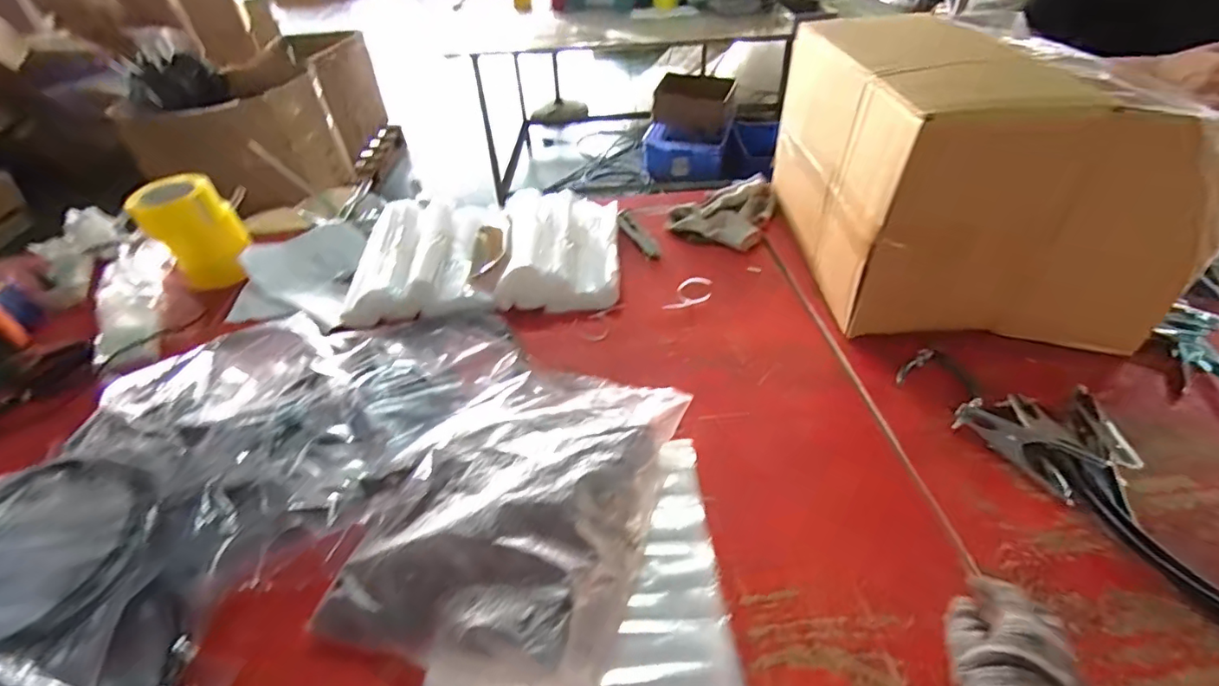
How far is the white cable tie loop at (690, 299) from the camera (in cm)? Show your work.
Edge pixels: (662, 306), (712, 292)
Actual size: about 8.3 cm
Apparent size = sqrt((712 - 662)^2 + (306 - 292)^2) = 52 px
Focal length: about 530 px
Distance from the camera = focal length * actual size / apparent size = 530 * 8.3 / 52 = 84.6 cm
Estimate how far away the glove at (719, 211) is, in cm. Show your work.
Edge pixels: (670, 231), (772, 189)
Actual size: about 21.1 cm
Apparent size = sqrt((772 - 670)^2 + (231 - 189)^2) = 110 px
Distance from the camera = focal length * actual size / apparent size = 530 * 21.1 / 110 = 101.7 cm
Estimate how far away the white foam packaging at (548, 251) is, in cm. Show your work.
Edge pixels: (493, 292), (619, 291)
Actual size: about 21.9 cm
Apparent size = sqrt((619 - 493)^2 + (292 - 291)^2) = 126 px
Distance from the camera = focal length * actual size / apparent size = 530 * 21.9 / 126 = 92.1 cm
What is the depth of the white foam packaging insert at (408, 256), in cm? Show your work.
Edge pixels: (341, 324), (473, 212)
Actual size: about 29.1 cm
Apparent size = sqrt((473 - 341)^2 + (324 - 212)^2) = 173 px
Distance from the camera = focal length * actual size / apparent size = 530 * 29.1 / 173 = 89.2 cm
